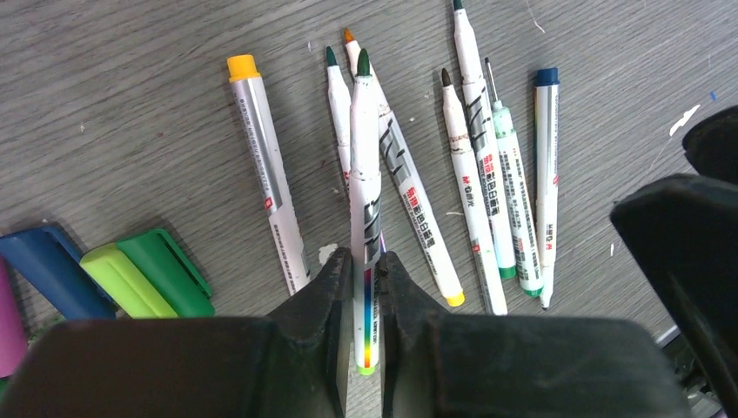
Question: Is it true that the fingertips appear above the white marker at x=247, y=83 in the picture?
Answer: No.

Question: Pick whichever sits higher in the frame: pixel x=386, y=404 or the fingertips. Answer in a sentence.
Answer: The fingertips are higher in the frame.

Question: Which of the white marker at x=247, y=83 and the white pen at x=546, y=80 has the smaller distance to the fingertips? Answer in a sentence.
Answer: The white marker is closer.

